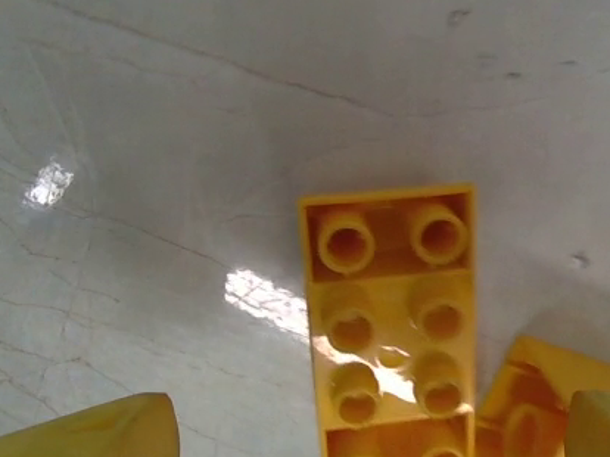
Question: Suppose the long yellow studded plastic brick located at x=386, y=336 and the smaller yellow brick located at x=529, y=438 trade spots. Would the long yellow studded plastic brick located at x=386, y=336 then be the one farther left in the image?
Answer: No

Question: To push the smaller yellow brick located at x=529, y=438 off the farther of the photo's left and right edges, which side of it do I poke, left or right?
Answer: Right

